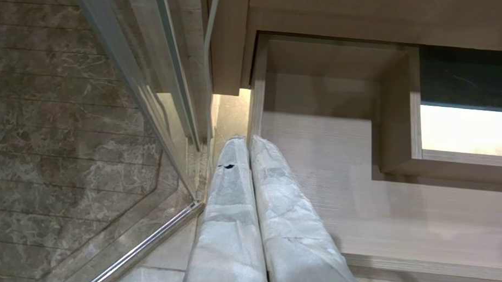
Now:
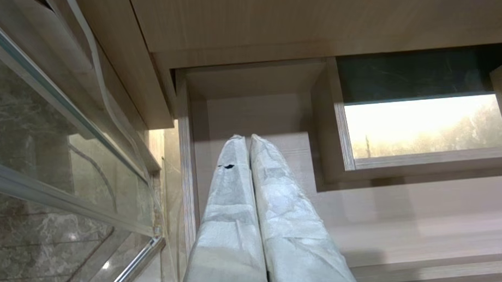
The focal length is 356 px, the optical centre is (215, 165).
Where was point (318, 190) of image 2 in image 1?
[372, 177]
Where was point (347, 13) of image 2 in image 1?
out of view
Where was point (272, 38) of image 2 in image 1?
[371, 12]
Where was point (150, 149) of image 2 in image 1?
[209, 115]
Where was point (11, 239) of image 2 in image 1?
[59, 178]
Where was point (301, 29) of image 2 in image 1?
[403, 6]
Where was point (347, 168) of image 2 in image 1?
[414, 156]
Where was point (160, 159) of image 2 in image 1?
[213, 128]
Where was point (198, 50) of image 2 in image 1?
[294, 13]
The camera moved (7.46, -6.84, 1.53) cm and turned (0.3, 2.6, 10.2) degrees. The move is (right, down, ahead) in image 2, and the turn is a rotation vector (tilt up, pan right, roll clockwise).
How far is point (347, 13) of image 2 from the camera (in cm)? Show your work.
Match in image 1: out of view, so can't triangulate
Estimated depth ≈ 44.3 cm
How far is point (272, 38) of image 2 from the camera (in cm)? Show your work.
Match in image 1: (371, 12)
Lens distortion: small
With the camera's turn undone = (371, 12) rotated by (-0.3, -2.6, -10.2) degrees = (323, -7)
Parallax in x = 323 - 272 = 51 px
Pixels from centre = 323 - 215 = 108 px
Depth = (focal length * move right - pixels from centre * move ahead) / parallax = (356 * 7.46 - 108 * 1.53) / 51 = (2655.76 - 165.24) / 51 = 2490.52 / 51 = 48.8 cm
